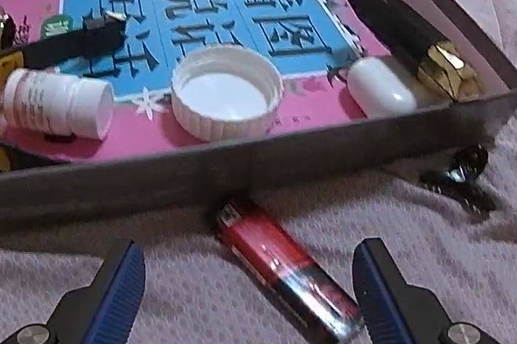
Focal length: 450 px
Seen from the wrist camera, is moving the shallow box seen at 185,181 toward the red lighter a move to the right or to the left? right
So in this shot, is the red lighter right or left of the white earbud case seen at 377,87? left
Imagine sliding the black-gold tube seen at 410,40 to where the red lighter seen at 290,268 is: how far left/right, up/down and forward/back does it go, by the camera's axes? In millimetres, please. left by 60 / down by 97 / back by 31
